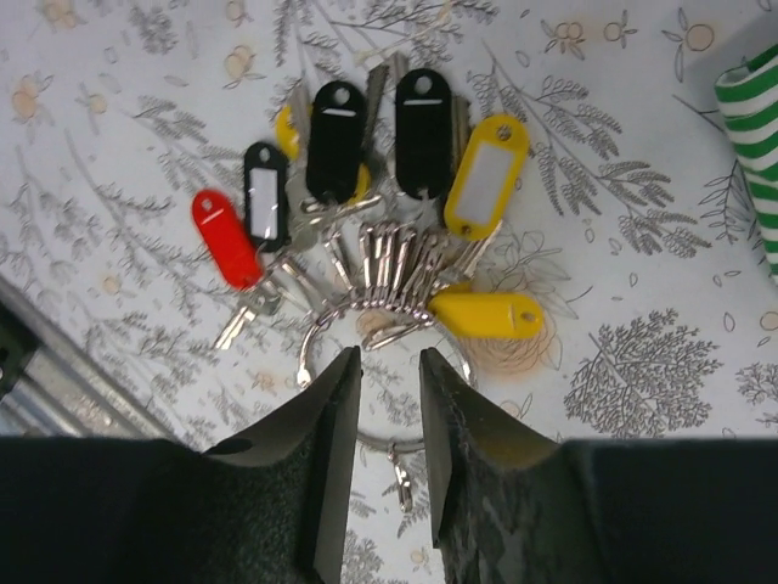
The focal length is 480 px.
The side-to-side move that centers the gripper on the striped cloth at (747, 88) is 95 mm right.
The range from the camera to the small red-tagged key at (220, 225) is 218 mm.
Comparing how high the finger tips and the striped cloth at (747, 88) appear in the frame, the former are lower.
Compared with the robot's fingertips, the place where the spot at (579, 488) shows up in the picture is lower.
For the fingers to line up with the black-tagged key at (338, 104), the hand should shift 22 mm left.
